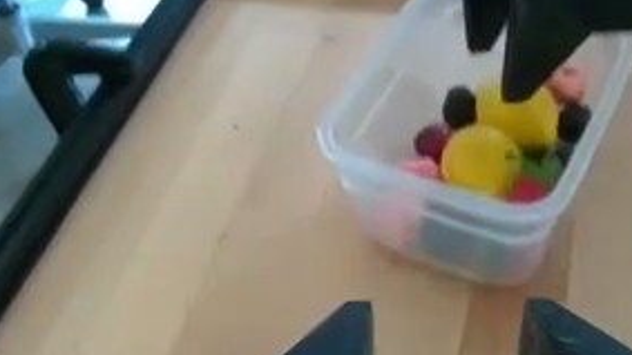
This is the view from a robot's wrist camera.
Depth reading at the produce seen at (x=481, y=155)? Answer in a sentence.

By my estimate, the produce seen at (x=481, y=155) is 361 mm from the camera.

What's the depth of pixel (x=436, y=65) in this frame? Answer in a sentence.

The camera depth at pixel (x=436, y=65) is 417 mm.

How far is pixel (x=358, y=240) from where the picture was taken? Answer in a sentence.

From the lens, pixel (x=358, y=240) is about 397 mm away.

is the camera less than 910 mm away from pixel (x=155, y=14)

yes

